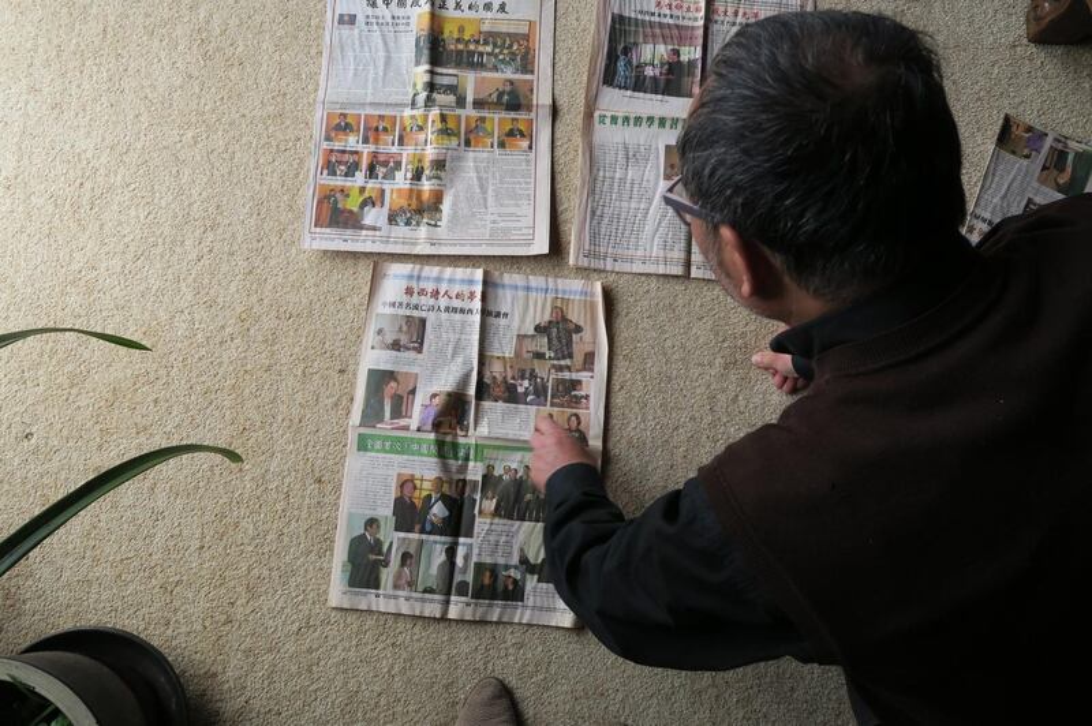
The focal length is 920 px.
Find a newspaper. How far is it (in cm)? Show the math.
Pixel: (463, 440)
Edge pixels: (419, 614), (501, 276)
Span in pixels = sqrt((501 - 419)^2 + (614 - 276)^2) = 348 px
Actual span ≈ 54.0 cm
Distance from the camera = focal length * actual span / span in pixels = 920 * 54.0 / 348 = 142.8 cm
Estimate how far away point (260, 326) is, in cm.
147.5
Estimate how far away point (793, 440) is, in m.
0.870
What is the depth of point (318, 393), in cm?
145.1
